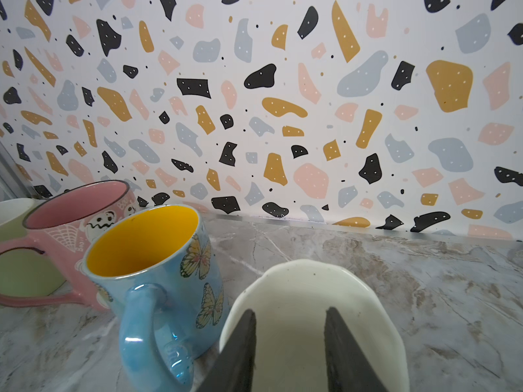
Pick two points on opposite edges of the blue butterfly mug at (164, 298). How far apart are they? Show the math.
Actual size ≈ 13.0 cm
Opposite edges: (129, 216), (192, 362)
Size in pixels = √((192 - 129)² + (362 - 216)²) = 159 px
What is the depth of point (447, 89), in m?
0.260
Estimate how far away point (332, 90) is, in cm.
29.1
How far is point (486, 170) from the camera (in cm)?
29.0
